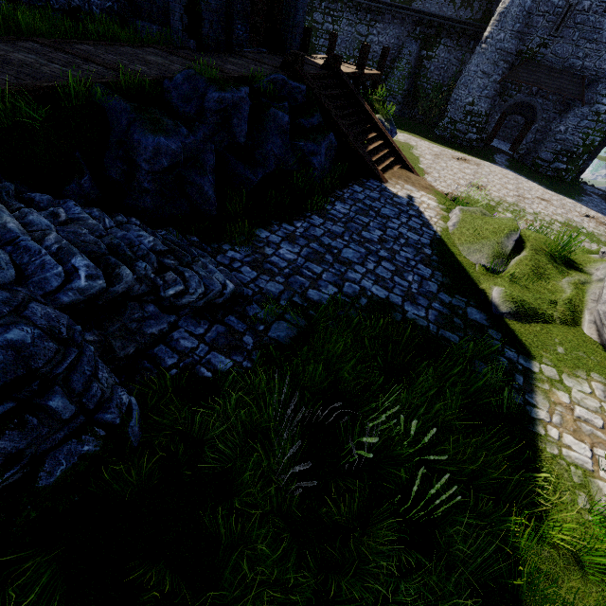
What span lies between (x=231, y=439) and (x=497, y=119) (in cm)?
3471

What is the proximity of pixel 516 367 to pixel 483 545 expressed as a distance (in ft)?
9.62

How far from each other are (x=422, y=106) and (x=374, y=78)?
19263 millimetres

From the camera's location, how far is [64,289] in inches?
106

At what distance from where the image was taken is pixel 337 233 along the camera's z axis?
7.12 metres

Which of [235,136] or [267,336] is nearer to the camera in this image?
[267,336]

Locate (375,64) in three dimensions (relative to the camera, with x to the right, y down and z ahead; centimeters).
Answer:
(736, -2419, 3078)

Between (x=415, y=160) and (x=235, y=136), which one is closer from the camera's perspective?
(x=235, y=136)

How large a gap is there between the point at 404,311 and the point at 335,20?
37.8 meters

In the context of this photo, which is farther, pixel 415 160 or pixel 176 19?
pixel 415 160

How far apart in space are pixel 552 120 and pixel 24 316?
34.9 m

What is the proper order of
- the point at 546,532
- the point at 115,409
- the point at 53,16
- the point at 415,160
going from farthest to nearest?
1. the point at 415,160
2. the point at 53,16
3. the point at 546,532
4. the point at 115,409

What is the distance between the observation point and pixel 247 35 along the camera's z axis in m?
13.2

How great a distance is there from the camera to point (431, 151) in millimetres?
22266

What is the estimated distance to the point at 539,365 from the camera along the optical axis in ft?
16.9

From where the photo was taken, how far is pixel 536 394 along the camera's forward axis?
4.71m

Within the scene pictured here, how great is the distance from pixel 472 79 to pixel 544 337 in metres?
28.6

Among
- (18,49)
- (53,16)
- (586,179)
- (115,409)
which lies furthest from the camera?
(586,179)

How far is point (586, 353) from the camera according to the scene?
5551mm

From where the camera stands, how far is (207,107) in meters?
5.59

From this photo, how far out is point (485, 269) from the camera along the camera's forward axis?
7.24 m

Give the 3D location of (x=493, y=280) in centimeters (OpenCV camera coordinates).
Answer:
(432, -50, 687)

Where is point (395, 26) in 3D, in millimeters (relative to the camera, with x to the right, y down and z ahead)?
(8669, -26008, 28453)
